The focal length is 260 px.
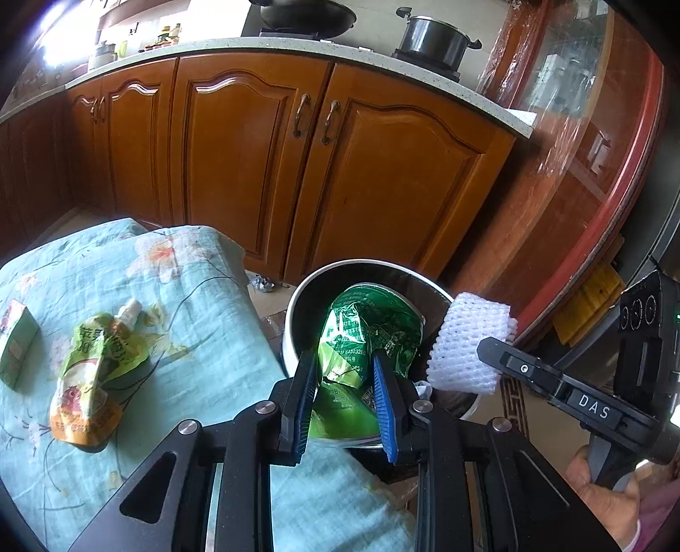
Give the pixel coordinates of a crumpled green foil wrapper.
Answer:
(366, 327)

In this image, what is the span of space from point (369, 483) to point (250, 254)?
71.2 centimetres

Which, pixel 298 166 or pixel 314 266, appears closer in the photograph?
pixel 298 166

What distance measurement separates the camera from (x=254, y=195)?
0.62 metres

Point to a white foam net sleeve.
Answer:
(468, 340)

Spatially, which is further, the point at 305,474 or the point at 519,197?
the point at 519,197

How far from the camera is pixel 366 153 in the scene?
500 mm

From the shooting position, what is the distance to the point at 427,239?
0.61 meters

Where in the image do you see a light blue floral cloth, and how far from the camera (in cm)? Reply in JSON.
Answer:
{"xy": [191, 323], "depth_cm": 19.7}

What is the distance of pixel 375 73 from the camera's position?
37.7cm

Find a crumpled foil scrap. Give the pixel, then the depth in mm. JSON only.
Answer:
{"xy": [264, 283], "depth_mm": 842}

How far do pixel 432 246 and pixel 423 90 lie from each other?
373 millimetres

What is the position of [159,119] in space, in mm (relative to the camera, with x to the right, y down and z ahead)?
(-529, -491, 486)

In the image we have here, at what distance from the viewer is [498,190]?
60.3 centimetres

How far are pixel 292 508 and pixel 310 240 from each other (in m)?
0.62

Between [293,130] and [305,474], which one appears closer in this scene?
[305,474]

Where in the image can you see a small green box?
(17, 344)

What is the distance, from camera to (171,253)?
0.24 m

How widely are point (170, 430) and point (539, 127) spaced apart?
86.6cm

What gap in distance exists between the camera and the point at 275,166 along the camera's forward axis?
1.815 feet

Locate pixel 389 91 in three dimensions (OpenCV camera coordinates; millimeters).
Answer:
(90, -392, 397)

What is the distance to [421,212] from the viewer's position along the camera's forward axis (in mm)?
564

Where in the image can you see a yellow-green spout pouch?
[89, 382]
